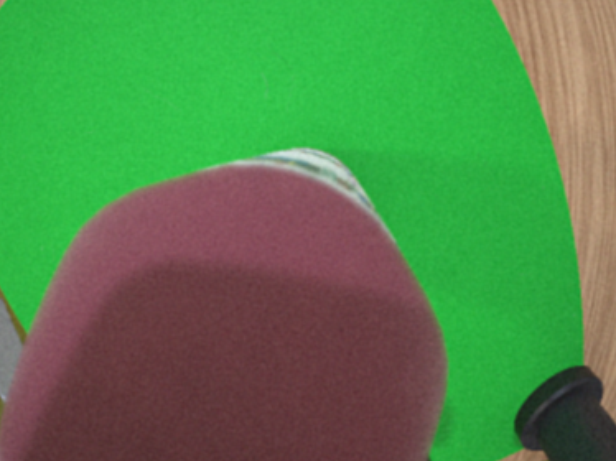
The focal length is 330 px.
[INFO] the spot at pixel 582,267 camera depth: 17.7 centimetres
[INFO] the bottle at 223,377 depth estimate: 1.9 centimetres
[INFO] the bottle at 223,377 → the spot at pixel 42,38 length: 27.5 centimetres
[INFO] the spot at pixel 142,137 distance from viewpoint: 17.3 centimetres
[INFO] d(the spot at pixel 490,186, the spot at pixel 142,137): 20.1 centimetres
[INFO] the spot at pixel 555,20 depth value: 13.7 centimetres
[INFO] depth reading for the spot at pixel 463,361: 19.9 centimetres
